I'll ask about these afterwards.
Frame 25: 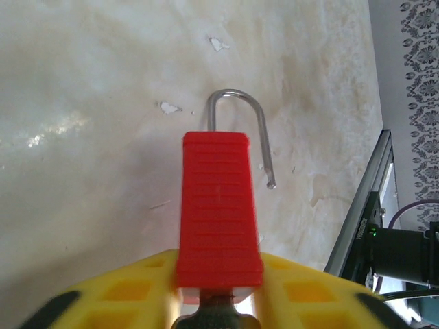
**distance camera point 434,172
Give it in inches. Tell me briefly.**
Looks like 21.7 in.

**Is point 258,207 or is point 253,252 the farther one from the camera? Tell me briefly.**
Farther: point 258,207

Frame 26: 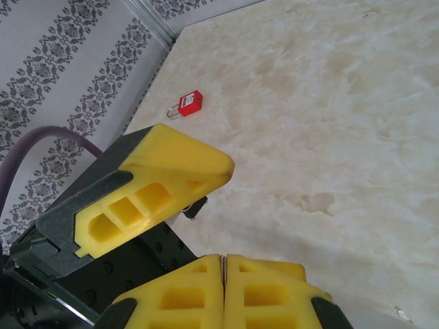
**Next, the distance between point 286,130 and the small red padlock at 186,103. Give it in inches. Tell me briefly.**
I get 9.1 in.

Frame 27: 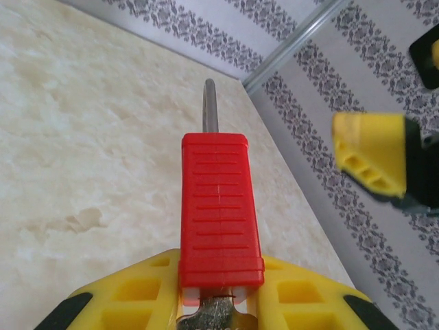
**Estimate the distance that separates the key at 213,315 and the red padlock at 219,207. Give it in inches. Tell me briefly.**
I get 1.1 in.

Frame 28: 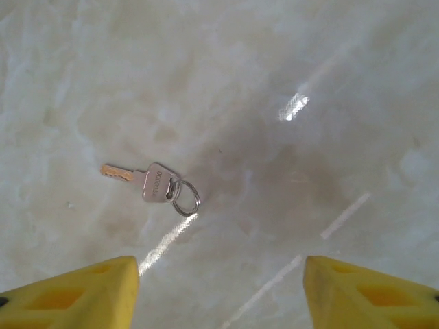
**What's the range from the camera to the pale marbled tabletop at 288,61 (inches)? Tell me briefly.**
The depth is 5.8 in.

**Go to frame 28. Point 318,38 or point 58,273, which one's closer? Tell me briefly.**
Point 318,38, I think.

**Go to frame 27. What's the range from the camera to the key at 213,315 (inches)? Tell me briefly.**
Approximately 2.7 in.

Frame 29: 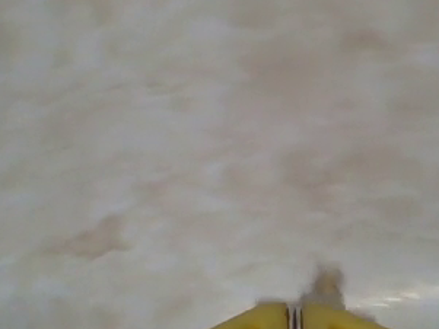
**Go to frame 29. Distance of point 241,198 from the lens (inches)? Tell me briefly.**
13.7 in or so.

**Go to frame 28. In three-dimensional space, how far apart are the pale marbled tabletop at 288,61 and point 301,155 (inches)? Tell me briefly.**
About 2.0 in, straight-line.

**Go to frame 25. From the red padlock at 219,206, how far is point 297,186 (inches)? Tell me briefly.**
Roughly 6.2 in in a straight line.

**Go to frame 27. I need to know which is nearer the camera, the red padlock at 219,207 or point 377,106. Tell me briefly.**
It's the red padlock at 219,207.

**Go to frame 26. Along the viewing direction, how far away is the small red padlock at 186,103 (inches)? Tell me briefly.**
21.1 in or so.

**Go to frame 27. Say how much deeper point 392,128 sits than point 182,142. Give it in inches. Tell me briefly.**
The gap is 3.8 in.

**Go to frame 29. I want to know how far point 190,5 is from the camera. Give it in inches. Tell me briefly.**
15.4 in from the camera.

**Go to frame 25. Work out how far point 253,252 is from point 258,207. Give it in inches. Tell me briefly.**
Best guess: 4.2 in.

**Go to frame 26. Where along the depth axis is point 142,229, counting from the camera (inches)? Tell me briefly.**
3.8 in from the camera.

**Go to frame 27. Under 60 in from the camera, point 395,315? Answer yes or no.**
yes

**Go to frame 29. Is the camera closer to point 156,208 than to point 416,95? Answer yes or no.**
no

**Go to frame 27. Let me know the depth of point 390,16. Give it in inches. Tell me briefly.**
The depth is 26.2 in.

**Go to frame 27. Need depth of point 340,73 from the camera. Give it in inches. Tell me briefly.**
I'd estimate 29.2 in.

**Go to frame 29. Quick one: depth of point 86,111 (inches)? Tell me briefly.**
Approximately 17.0 in.

